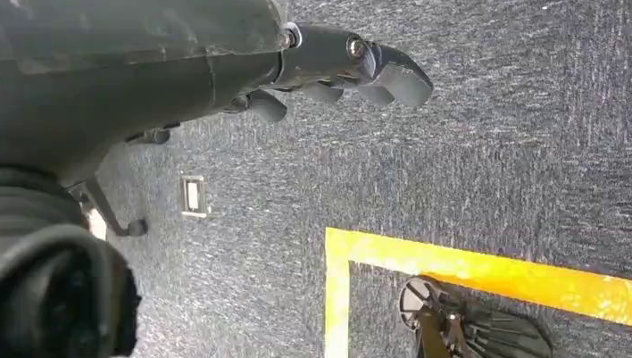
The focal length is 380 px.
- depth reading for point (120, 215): 118.5 centimetres
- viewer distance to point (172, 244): 104.1 centimetres
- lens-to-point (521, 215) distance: 51.9 centimetres
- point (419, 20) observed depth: 58.4 centimetres
